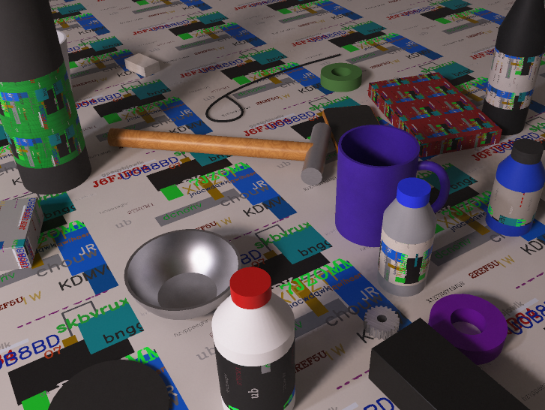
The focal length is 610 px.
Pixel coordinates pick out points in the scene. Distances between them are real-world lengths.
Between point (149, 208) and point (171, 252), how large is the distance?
115 millimetres

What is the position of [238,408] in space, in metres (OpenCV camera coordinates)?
(-0.027, 0.162, 0.486)

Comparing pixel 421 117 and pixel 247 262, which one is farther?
pixel 421 117

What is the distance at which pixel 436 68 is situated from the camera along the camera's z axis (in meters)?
1.010

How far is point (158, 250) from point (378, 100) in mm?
437

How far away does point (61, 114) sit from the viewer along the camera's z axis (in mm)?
716

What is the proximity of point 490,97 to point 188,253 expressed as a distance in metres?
0.470

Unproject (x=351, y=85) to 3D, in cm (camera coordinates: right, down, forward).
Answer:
(12.5, -18.7, 95.1)

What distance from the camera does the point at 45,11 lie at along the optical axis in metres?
0.656

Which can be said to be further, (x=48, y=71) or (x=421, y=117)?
(x=421, y=117)

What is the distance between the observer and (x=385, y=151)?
685 millimetres

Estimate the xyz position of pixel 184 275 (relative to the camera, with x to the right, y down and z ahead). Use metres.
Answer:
(-0.093, 0.073, 0.637)

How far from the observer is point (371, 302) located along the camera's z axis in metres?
0.606

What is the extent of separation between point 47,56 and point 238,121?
300 mm

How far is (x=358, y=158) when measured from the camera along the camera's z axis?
2.266 ft

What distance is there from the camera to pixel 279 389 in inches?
18.71

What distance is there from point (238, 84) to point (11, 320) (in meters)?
0.534

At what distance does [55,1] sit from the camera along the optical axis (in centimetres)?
132.2

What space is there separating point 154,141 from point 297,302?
0.336 metres

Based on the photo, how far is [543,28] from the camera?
75.6cm
